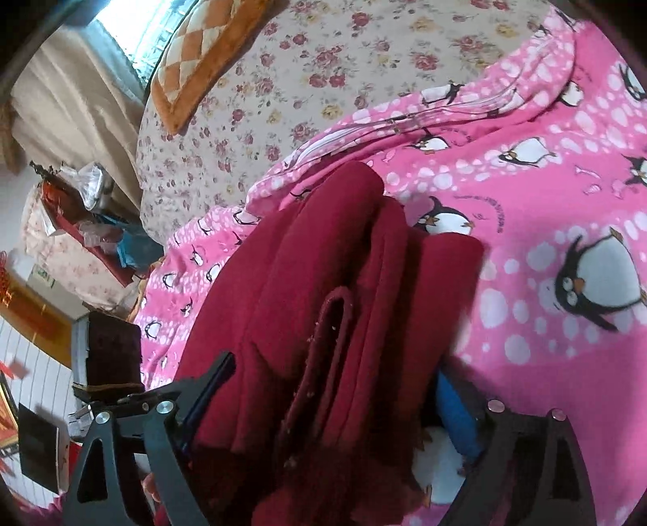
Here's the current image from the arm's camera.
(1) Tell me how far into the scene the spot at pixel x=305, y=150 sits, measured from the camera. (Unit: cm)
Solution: About 26.0 cm.
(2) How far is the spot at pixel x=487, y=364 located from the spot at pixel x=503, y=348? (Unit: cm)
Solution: About 1.0 cm.
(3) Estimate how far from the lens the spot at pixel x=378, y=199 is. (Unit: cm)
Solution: About 13.4 cm.
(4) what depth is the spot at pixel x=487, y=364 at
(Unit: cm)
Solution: About 8.8 cm.
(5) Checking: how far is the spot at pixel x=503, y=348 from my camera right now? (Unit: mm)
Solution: About 86 mm.
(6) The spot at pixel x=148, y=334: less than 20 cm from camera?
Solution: No.
